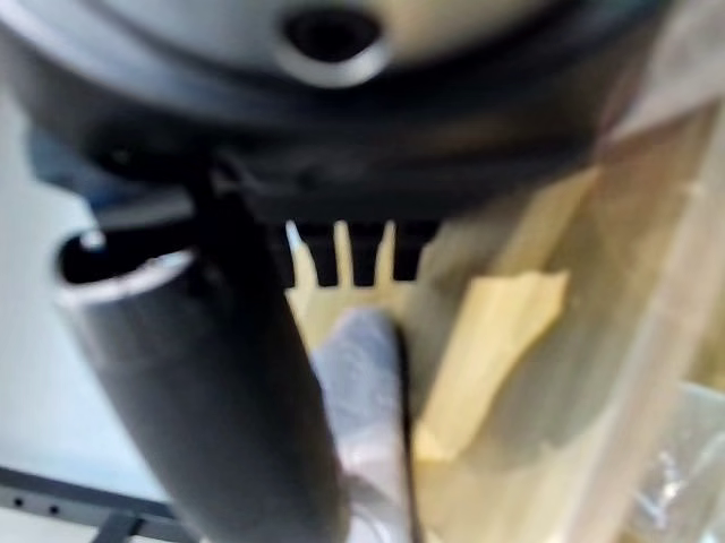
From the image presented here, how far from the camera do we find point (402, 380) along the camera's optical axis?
0.152 metres

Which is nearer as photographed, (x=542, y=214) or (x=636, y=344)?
(x=636, y=344)

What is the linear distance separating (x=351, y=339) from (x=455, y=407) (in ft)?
0.243

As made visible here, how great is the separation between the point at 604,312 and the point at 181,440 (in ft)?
0.310

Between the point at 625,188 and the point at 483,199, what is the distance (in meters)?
0.040

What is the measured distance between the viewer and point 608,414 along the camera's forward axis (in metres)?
0.076

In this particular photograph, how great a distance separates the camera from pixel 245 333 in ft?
0.205

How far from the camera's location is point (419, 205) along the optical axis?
0.066 metres

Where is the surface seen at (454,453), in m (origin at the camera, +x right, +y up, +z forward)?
(0.031, -0.057, 0.114)

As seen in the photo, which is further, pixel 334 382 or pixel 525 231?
pixel 334 382

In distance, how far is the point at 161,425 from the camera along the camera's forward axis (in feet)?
0.203

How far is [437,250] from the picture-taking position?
14.9 centimetres

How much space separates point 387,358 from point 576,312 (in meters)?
0.093

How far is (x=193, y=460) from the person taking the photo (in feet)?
0.217

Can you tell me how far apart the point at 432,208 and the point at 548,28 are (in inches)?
1.24

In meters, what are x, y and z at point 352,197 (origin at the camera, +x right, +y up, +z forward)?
(-0.002, 0.015, 0.062)

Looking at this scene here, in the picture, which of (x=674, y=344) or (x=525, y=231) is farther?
(x=525, y=231)

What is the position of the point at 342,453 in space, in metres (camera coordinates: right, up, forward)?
(-0.008, -0.070, 0.139)

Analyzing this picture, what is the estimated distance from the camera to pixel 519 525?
8.5 centimetres

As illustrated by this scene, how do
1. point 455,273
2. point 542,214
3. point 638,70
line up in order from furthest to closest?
point 455,273
point 542,214
point 638,70

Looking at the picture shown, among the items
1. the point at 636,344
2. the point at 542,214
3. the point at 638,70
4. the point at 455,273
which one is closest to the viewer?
the point at 638,70

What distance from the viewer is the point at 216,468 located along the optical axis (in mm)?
68

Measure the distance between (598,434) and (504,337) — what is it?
0.032 meters
